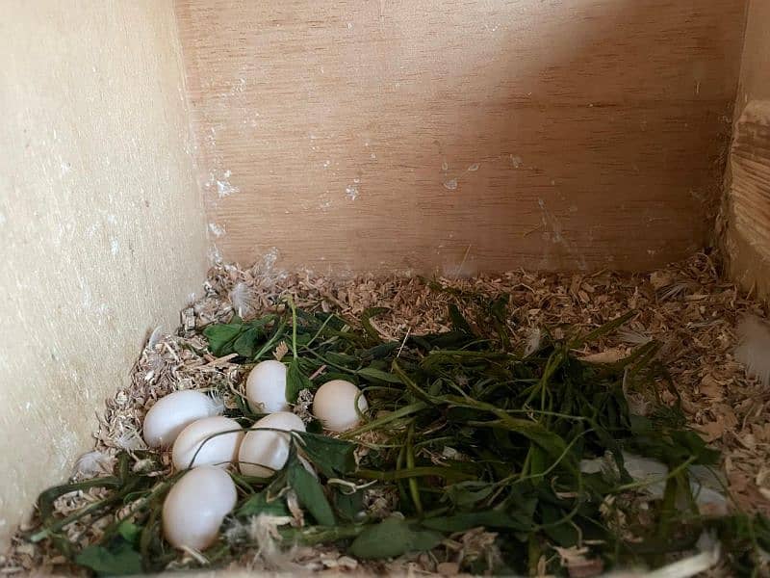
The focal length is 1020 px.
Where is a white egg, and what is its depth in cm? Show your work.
Location: (197, 507)
Opposite edges: (174, 546), (221, 469)
Size in the image = sqrt((221 - 174)^2 + (546 - 469)^2) = 90 px
True size ≈ 2.5 cm
Depth = focal length * true size / size in the image = 1020 * 2.5 / 90 = 28.3 cm
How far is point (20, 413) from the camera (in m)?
0.295
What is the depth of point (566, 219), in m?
0.407
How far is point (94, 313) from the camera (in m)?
0.333
